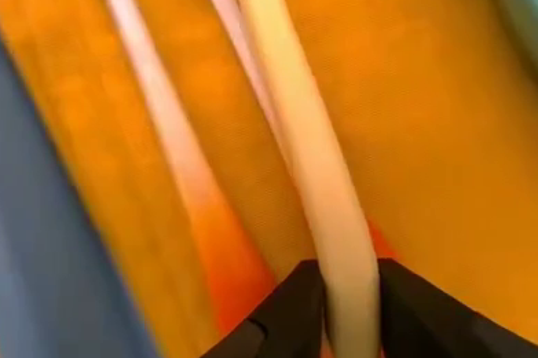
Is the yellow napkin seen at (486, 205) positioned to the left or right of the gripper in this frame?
Right
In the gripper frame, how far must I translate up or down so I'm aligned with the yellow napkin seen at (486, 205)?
Up 1.2 centimetres
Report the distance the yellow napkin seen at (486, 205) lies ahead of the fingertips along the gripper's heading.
About 1.5 centimetres
